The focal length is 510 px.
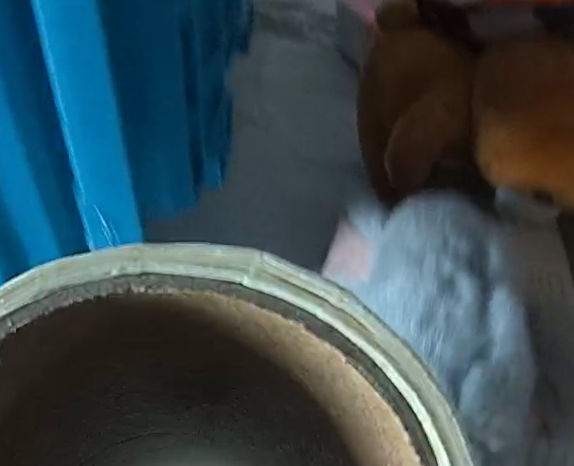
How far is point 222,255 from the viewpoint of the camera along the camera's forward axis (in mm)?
57

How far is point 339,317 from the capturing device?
2.24 inches

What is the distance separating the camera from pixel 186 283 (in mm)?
56

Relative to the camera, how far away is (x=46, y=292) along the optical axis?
0.172 feet

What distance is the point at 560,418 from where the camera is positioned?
22.8 centimetres

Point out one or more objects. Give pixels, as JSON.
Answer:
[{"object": "grey plush", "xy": [460, 314]}, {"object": "brown bear plush", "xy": [560, 131]}]

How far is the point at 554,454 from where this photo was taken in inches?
8.70
